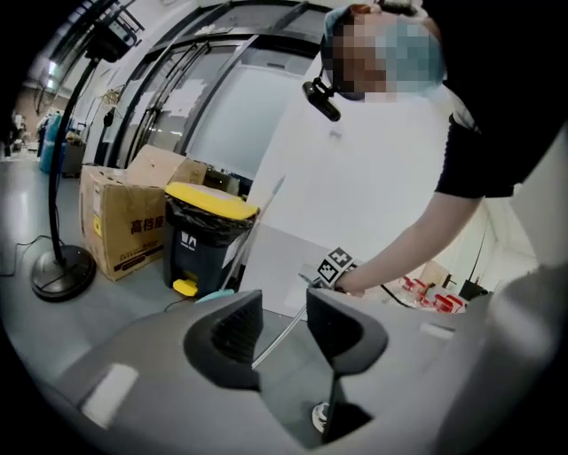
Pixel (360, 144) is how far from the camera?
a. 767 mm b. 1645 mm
a

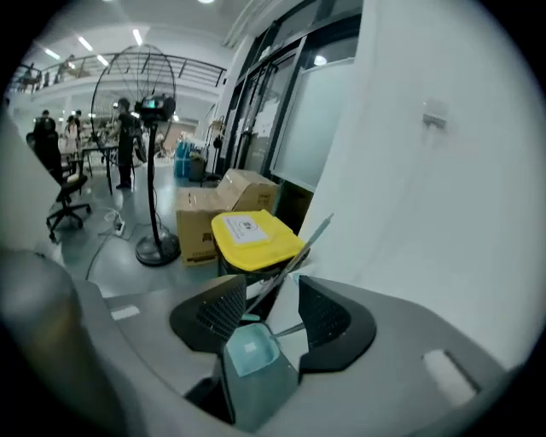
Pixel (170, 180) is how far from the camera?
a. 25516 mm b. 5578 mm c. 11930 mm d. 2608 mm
d

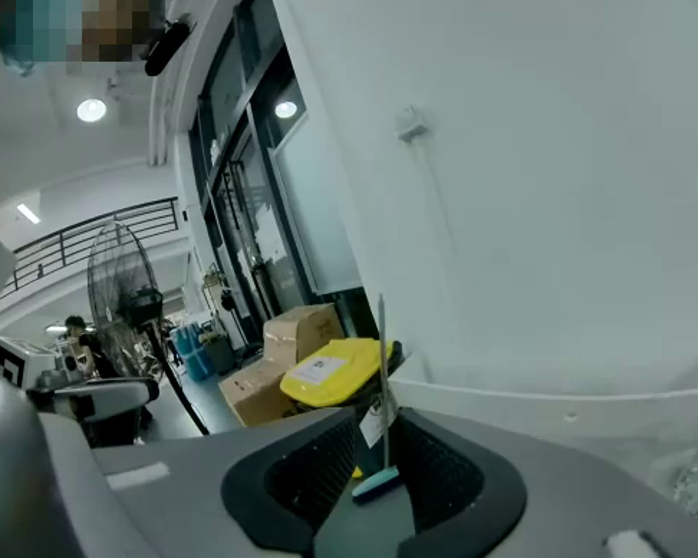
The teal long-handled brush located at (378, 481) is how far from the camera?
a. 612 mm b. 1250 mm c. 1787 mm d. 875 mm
a

